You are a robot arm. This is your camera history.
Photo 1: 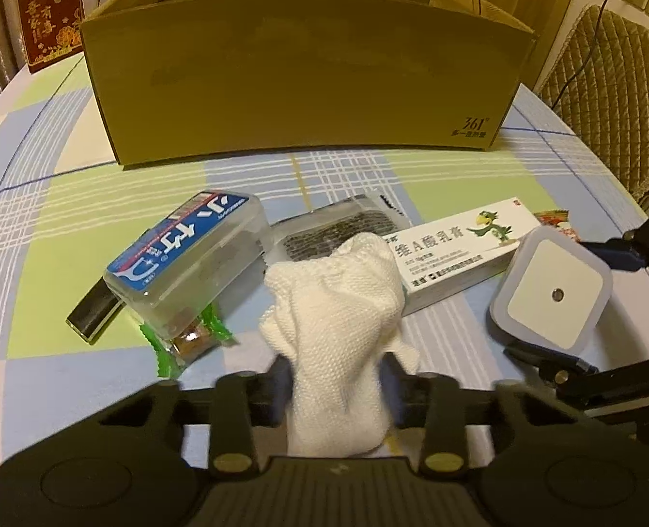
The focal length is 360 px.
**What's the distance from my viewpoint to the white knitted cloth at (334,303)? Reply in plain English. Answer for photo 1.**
Roughly 0.135 meters.

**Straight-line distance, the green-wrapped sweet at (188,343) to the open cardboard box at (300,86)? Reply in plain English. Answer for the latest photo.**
Just about 0.178 meters.

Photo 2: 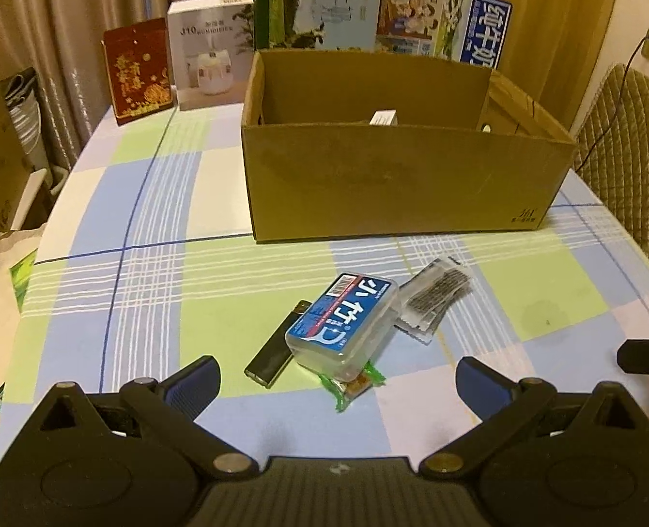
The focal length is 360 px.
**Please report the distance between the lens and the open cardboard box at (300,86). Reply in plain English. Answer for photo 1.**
The depth is 0.227 meters.

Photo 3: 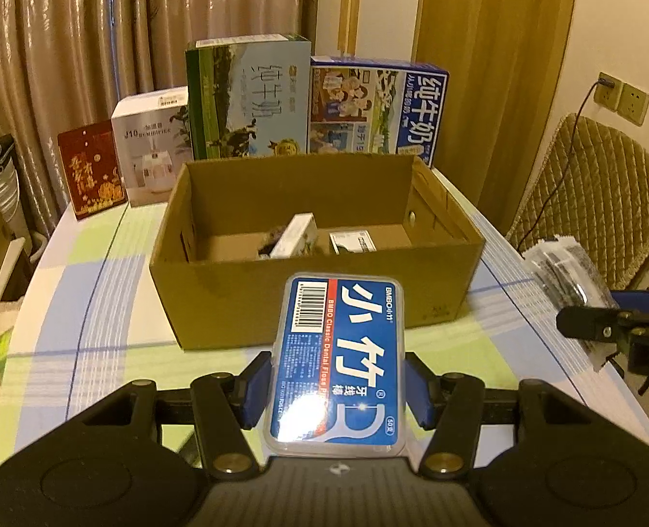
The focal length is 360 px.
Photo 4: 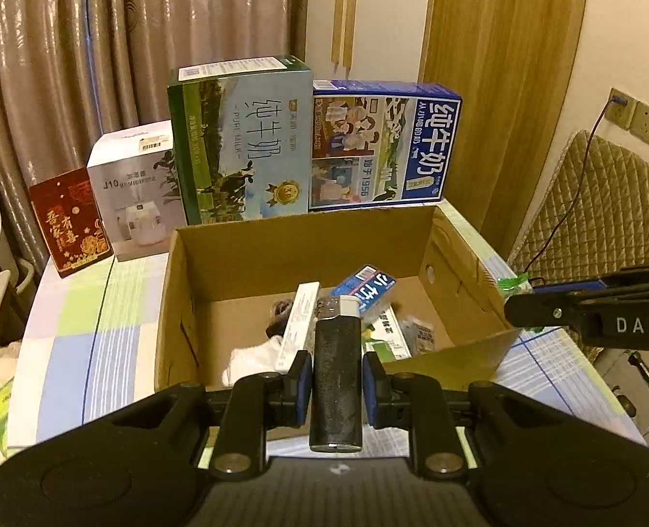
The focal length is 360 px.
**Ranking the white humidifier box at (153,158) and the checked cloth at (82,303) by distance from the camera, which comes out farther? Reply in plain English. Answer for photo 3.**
The white humidifier box is further away.

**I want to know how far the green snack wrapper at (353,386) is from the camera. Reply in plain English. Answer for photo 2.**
Around 0.245 meters.

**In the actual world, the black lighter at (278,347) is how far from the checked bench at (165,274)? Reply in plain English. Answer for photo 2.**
It comes to 0.137 meters.

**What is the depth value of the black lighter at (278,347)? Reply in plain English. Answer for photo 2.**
It's 0.268 meters away.

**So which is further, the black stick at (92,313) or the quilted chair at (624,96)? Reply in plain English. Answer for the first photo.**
The quilted chair, I'd say.

